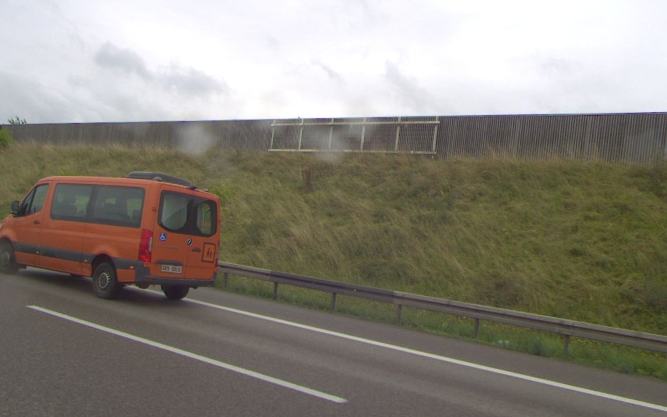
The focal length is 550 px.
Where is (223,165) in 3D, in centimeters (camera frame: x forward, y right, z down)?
(3149, -622, -232)

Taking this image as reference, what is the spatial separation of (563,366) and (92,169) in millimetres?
34146

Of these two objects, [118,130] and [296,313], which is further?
[118,130]

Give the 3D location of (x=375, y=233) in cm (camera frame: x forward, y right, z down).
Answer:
(2051, 157, 91)

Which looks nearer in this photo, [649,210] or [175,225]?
[175,225]

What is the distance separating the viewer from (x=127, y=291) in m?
10.3

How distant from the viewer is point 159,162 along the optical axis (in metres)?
34.5

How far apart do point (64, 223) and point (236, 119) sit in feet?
77.4

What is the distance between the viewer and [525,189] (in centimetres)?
2096

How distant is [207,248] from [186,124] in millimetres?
28613

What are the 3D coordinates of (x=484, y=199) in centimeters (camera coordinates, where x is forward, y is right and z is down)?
(2147, 599, -34)

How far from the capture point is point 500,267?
1703cm

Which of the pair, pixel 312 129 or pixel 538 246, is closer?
pixel 538 246

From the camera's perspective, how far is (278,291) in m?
15.7

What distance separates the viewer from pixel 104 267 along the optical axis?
10.8 metres

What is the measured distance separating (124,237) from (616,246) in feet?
47.1

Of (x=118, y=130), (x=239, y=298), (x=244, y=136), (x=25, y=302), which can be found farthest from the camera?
(x=118, y=130)

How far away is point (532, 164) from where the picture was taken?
22365 millimetres

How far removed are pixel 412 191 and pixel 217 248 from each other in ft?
45.6

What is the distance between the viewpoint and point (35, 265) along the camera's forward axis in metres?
12.2

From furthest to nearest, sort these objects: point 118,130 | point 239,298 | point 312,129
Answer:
point 118,130 → point 312,129 → point 239,298

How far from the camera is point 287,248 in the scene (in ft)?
68.9

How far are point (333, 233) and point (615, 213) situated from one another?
1016 cm
